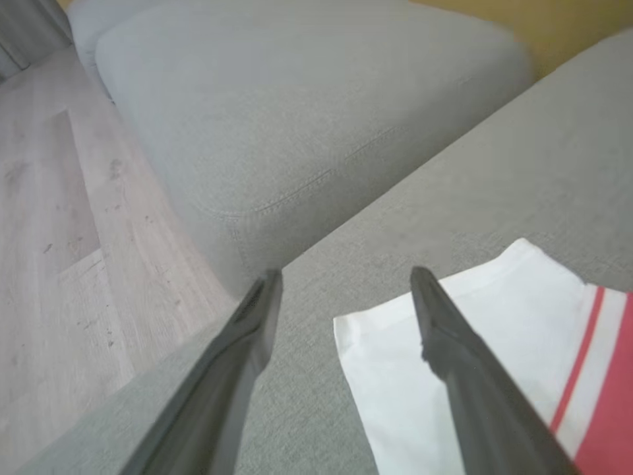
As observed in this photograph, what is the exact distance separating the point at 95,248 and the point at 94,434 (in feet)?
2.818

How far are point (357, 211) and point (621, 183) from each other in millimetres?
252

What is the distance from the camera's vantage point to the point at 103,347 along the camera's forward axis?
0.714 metres

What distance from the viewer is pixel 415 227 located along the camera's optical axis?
0.808 ft

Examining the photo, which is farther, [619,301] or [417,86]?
[417,86]

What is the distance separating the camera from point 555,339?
15.5cm

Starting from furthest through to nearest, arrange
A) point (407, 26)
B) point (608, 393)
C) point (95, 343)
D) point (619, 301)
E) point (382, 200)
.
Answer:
1. point (95, 343)
2. point (407, 26)
3. point (382, 200)
4. point (619, 301)
5. point (608, 393)

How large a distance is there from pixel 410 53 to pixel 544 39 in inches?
9.35

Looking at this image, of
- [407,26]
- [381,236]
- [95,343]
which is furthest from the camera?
[95,343]

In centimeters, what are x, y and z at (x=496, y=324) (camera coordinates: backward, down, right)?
(-16.8, 4.9, 10.0)

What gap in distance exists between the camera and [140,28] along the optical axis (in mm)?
862

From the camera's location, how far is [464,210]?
0.240 m

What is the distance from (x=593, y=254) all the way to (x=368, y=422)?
6.70 inches

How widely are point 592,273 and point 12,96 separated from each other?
9.645ft

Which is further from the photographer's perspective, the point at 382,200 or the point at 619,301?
the point at 382,200

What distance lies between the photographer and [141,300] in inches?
30.27

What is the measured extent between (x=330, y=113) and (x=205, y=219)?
0.662 feet

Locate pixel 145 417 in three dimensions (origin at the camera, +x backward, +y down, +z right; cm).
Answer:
(-20.9, 11.7, -11.0)

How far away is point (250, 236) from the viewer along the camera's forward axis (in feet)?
1.227

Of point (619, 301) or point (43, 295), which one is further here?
point (43, 295)

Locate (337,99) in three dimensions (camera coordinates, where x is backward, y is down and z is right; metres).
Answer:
(-0.423, -0.178, 0.029)

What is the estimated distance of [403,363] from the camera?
17.5 centimetres

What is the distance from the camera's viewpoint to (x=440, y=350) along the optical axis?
0.079 metres
